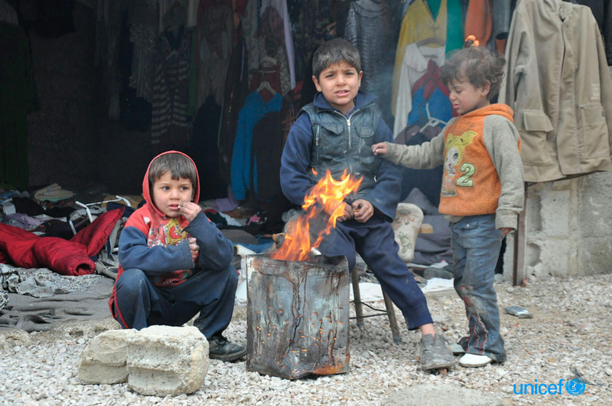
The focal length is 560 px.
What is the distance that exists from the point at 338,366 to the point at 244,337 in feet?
2.96

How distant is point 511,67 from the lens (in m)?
4.58

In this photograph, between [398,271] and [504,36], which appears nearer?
[398,271]

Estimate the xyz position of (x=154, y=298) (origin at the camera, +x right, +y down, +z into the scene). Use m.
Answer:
(-0.76, 0.48, 2.81)

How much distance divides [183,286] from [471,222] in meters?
1.55

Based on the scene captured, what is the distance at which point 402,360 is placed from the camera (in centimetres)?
302

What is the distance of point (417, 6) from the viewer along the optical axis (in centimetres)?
560

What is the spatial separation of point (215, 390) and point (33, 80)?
249 inches

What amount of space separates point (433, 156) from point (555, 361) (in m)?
1.31

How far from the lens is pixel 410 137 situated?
229 inches

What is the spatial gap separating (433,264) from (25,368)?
11.9 feet

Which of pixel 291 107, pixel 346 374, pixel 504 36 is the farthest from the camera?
pixel 291 107

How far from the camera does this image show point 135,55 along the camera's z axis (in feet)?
24.9

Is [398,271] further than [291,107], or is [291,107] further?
[291,107]

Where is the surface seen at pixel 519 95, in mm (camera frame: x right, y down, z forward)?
(1734, -876, 4578)

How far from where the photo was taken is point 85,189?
8.25 metres

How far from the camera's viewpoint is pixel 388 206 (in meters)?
3.17

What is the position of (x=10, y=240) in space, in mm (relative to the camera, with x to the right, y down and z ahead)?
(-2615, 334, 4980)

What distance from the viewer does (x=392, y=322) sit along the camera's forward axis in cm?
339

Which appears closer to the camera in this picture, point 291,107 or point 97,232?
point 97,232

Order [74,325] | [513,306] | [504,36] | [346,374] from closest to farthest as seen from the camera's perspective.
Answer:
[346,374] < [74,325] < [513,306] < [504,36]

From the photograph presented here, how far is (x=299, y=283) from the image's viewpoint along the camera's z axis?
2.63 metres

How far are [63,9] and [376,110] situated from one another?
611cm
